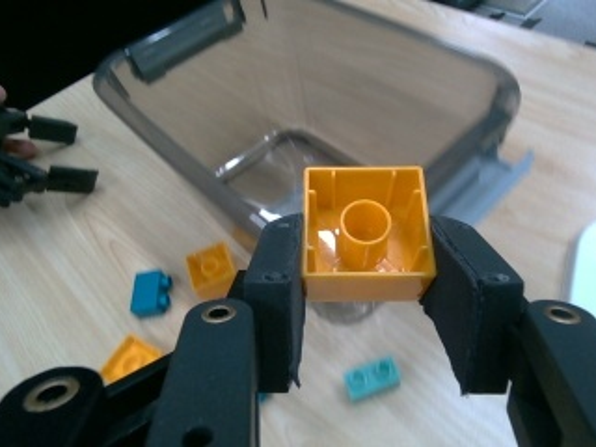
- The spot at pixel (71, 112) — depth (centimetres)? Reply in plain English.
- The spot at pixel (71, 112) lies at roughly 48.8 cm from the camera.
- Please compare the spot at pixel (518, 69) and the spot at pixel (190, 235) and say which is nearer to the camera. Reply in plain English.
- The spot at pixel (518, 69) and the spot at pixel (190, 235) differ in depth, and the closer of them is the spot at pixel (190, 235).
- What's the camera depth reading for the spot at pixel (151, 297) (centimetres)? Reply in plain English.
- The spot at pixel (151, 297) sits 30.0 cm from the camera.
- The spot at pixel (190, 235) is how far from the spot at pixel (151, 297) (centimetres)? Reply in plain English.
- The estimated distance from the spot at pixel (190, 235) to the spot at pixel (151, 297) is 6.5 cm.
